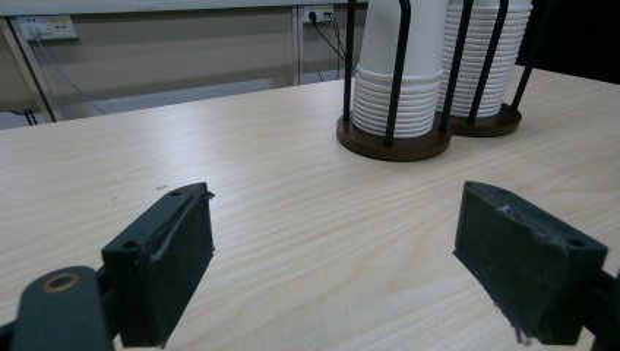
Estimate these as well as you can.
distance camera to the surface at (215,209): 20.6 centimetres
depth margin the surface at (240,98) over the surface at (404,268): 22.9 centimetres
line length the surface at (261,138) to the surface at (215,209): 11.1 centimetres
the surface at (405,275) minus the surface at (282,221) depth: -3.4 centimetres
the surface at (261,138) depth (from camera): 30.0 centimetres
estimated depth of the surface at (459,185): 23.4 centimetres
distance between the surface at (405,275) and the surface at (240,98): 30.7 centimetres
